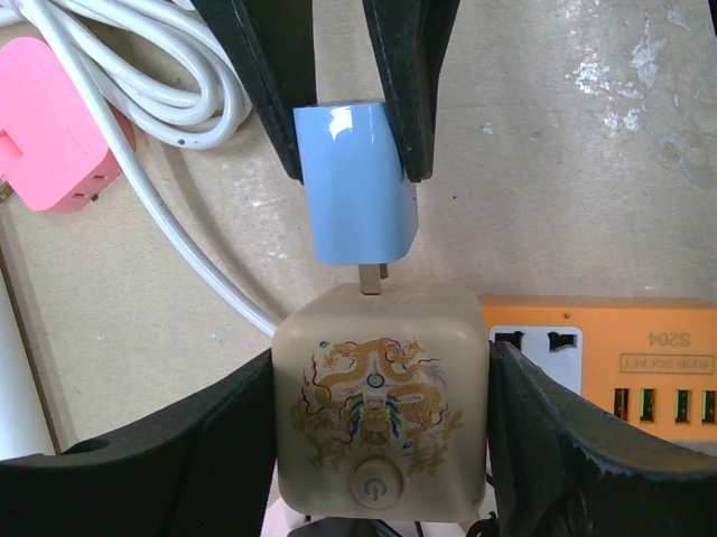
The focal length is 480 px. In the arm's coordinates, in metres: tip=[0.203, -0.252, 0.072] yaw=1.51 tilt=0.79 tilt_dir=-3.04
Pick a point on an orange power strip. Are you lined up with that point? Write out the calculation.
Orange power strip: at (651, 355)
Going straight down, the gripper lands at: (393, 351)
Error right in the picture ≈ 0.088 m
Error up in the picture ≈ -0.006 m
Picture right, in the arm's axes = (cos(yaw), sin(yaw)) = (cos(1.51), sin(1.51)) = (0.061, 0.998)
Picture up, in the arm's axes = (-sin(yaw), cos(yaw)) = (-0.998, 0.061)
Move = error right × picture right + error up × picture up = 0.088 × (0.061, 0.998) + (-0.006) × (-0.998, 0.061) = (0.011, 0.087) m
Target = tip + move = (0.203, -0.252) + (0.011, 0.087) = (0.214, -0.165) m
Length of the move = √(0.011² + 0.087²) = 0.088 m
Lined up (within 0.02 m)? 0.088 ≥ 0.02, so no
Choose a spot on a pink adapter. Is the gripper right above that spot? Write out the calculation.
Pink adapter: at (25, 116)
Going straight down, the gripper lands at: (393, 351)
Error right in the picture ≈ -0.170 m
Error up in the picture ≈ 0.086 m
Picture right, in the arm's axes = (cos(yaw), sin(yaw)) = (cos(1.51), sin(1.51)) = (0.061, 0.998)
Picture up, in the arm's axes = (-sin(yaw), cos(yaw)) = (-0.998, 0.061)
Move = error right × picture right + error up × picture up = -0.170 × (0.061, 0.998) + 0.086 × (-0.998, 0.061) = (-0.096, -0.164) m
Target = tip + move = (0.203, -0.252) + (-0.096, -0.164) = (0.107, -0.416) m
Length of the move = √((-0.096)² + (-0.164)²) = 0.190 m
Lined up (within 0.02 m)? 0.190 ≥ 0.02, so no
